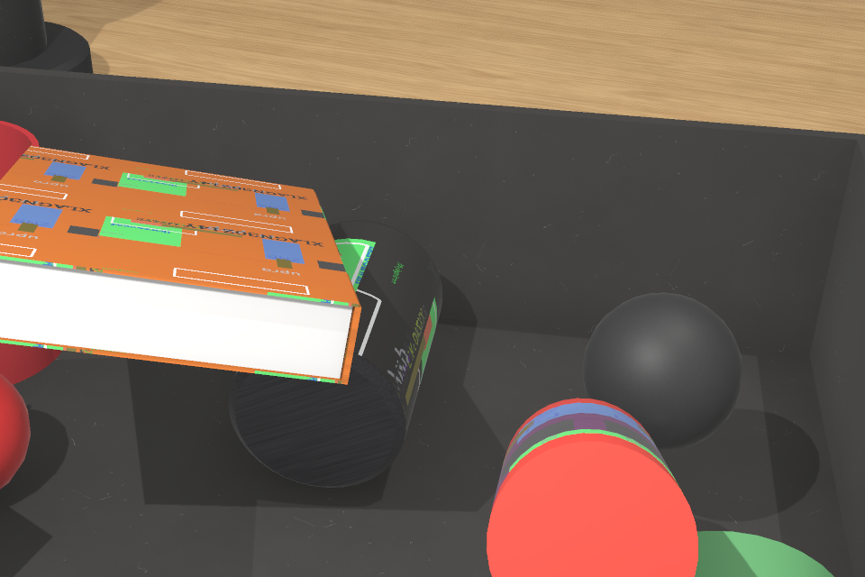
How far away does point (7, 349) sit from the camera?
1.835ft

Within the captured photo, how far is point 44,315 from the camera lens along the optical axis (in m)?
0.365

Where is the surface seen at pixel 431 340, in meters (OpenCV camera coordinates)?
(-0.001, 0.023, 0.544)

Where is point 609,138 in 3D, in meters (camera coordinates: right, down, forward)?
(0.082, -0.070, 0.561)

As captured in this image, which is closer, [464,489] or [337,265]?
[337,265]

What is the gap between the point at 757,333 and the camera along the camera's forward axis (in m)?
0.602

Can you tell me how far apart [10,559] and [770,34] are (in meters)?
0.777

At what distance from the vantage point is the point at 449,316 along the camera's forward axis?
0.625 m

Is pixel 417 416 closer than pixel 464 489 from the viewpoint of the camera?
No

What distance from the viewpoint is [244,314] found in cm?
37.6

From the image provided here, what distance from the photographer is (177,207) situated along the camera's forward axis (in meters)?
0.463

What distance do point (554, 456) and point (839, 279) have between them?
30.3cm

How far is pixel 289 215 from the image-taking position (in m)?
0.487

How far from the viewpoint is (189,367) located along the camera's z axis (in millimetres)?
584

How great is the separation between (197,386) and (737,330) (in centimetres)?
26.6

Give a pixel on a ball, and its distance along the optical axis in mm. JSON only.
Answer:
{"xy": [666, 367], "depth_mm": 409}

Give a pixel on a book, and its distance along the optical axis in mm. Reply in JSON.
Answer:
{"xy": [172, 268], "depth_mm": 379}

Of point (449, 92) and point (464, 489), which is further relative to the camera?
point (449, 92)

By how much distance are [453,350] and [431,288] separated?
5.9 cm
